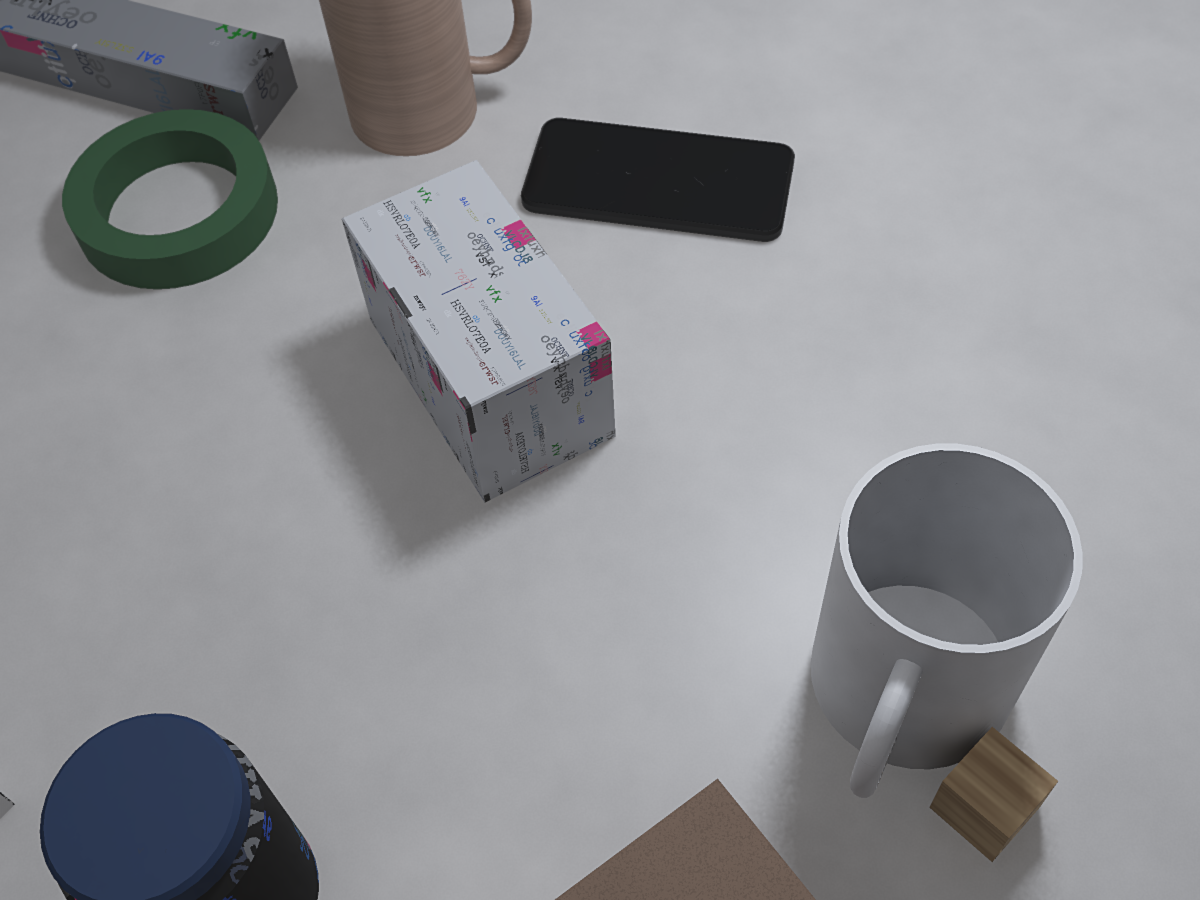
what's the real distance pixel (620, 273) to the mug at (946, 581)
236 mm
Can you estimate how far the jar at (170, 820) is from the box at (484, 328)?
247 mm
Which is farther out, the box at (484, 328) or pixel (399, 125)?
Pixel (399, 125)
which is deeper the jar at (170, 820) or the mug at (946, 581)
The mug
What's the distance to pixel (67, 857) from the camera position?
436 mm
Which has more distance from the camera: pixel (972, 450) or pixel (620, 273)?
Pixel (620, 273)
